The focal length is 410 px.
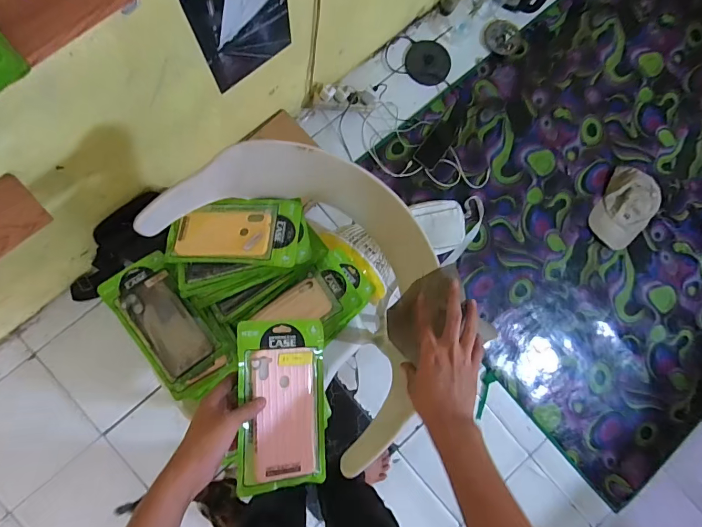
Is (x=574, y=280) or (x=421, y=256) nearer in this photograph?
(x=421, y=256)

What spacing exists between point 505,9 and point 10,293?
162.1cm

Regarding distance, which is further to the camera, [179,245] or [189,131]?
[189,131]

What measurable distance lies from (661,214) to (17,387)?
79.49 inches

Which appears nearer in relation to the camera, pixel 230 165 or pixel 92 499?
pixel 230 165

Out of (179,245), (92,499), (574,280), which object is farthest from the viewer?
(574,280)

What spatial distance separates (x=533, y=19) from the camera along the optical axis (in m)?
1.33

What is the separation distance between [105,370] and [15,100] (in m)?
0.81

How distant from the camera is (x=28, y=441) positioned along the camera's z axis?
1.11 meters

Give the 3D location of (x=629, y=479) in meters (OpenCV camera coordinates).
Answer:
(0.881, 0.685, 1.291)

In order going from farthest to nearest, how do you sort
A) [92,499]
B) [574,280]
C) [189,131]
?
[574,280]
[92,499]
[189,131]

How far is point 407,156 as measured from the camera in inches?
50.72

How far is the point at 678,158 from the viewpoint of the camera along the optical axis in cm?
139.5

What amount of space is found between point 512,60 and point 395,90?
405 millimetres

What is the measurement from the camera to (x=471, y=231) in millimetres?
1287

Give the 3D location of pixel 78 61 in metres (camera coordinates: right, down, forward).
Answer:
(-0.402, -0.298, 0.602)

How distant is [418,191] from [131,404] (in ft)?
3.45

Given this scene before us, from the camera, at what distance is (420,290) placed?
570 millimetres

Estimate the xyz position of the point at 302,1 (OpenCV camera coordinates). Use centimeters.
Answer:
(-10.0, -54.4, 84.7)

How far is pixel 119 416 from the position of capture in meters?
1.14

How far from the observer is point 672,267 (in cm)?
135.9

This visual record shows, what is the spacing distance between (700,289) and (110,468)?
74.66 inches

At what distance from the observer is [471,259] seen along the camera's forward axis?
1282mm
